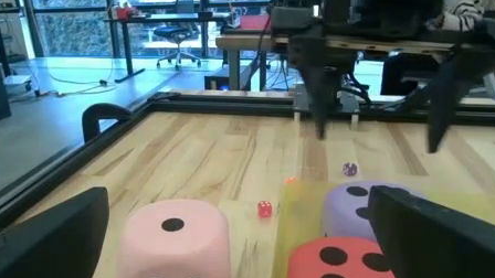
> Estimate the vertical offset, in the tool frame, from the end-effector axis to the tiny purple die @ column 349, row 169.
It's 15.3 centimeters down.
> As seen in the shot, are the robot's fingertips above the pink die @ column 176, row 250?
Yes.
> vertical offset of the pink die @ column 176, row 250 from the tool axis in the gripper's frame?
You need 10.3 centimeters down.
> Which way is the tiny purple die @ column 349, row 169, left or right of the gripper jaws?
I'm going with right.
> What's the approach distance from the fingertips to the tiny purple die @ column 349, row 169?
35.1 centimeters along the approach axis.
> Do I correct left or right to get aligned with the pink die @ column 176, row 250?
Left for the pink die @ column 176, row 250.
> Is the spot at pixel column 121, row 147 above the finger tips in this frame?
Yes.
